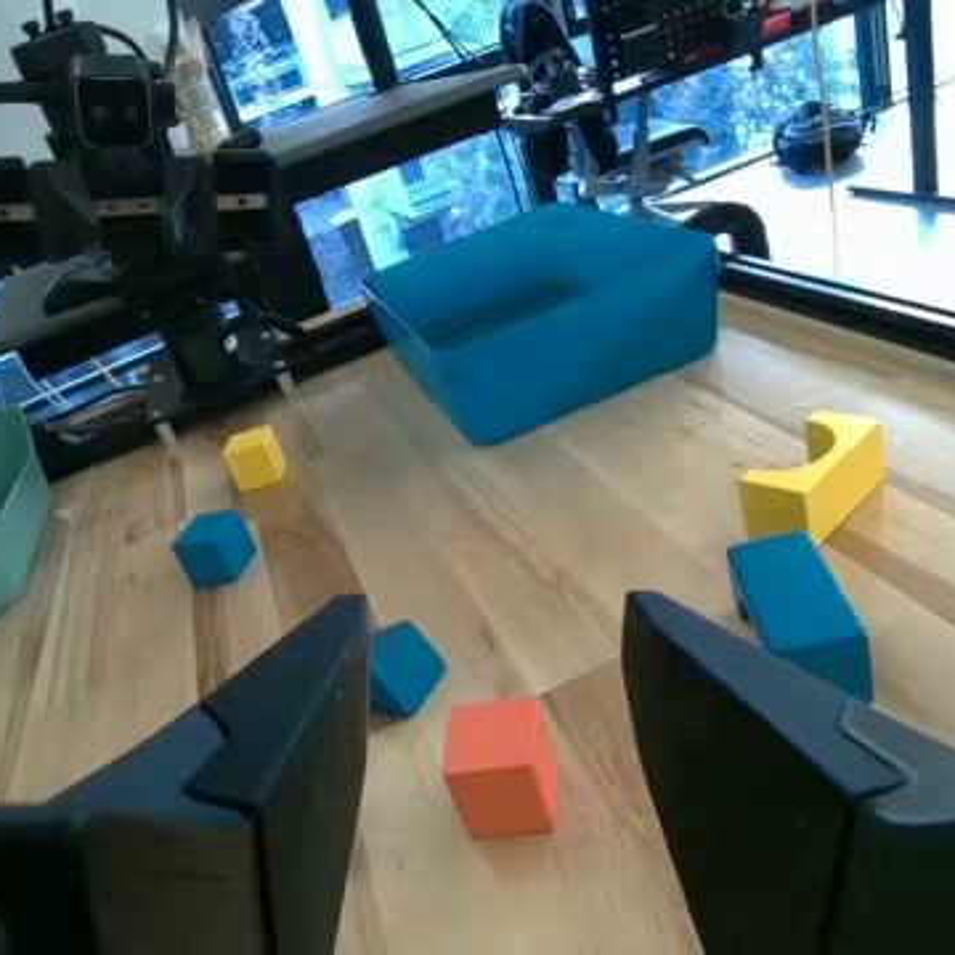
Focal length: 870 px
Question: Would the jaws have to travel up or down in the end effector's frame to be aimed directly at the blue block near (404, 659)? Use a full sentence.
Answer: In the tool frame, the vertical direction toward the blue block near (404, 659) is down.

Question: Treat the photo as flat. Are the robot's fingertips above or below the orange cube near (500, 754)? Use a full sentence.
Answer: In the photo, the robot's fingertips are above the orange cube near (500, 754).

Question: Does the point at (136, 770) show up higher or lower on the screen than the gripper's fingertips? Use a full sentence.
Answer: In the photo, the point at (136, 770) appears lower than the gripper's fingertips.

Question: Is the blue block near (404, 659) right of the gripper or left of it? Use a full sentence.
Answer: Aligning the TCP with the blue block near (404, 659) requires a shift to the left.

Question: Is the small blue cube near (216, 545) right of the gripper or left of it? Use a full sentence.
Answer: Aligning the TCP with the small blue cube near (216, 545) requires a shift to the left.

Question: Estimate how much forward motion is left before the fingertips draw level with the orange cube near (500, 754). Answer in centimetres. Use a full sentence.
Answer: Along the gripper's pointing direction, the orange cube near (500, 754) lies ahead of the fingertips by 12.3 centimetres.

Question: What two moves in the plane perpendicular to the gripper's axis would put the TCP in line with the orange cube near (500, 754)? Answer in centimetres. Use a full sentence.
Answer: The in-plane displacement from the gripper axis to the orange cube near (500, 754) amounts to 1.2 centimetres right and 11.6 centimetres down.

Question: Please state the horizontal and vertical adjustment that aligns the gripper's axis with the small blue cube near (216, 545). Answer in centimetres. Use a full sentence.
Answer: To line the gripper up with the small blue cube near (216, 545) in its own frame, it should move 12.2 centimetres left and 13.7 centimetres down.

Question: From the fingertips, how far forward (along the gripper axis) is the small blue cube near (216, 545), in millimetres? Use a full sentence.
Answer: Only counting the approach direction, the small blue cube near (216, 545) is forward of the fingertip plane by 321 millimetres.

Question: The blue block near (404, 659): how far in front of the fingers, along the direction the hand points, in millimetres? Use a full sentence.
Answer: For the fingertips to be even with the blue block near (404, 659), the arm must advance 200 millimetres.

